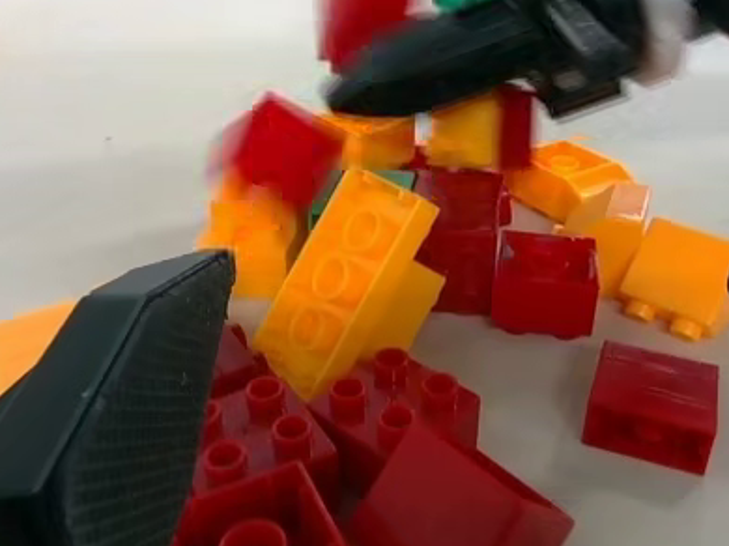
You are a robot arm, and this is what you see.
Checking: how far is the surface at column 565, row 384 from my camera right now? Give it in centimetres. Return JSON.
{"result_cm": 23.8}
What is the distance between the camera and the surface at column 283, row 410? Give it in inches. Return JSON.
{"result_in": 7.4}
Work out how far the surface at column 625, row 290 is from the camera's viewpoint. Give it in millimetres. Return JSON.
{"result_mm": 255}
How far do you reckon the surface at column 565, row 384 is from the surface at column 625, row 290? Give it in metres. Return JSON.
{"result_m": 0.044}
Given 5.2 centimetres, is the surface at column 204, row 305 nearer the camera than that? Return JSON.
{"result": false}
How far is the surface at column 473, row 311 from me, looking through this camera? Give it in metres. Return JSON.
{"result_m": 0.265}
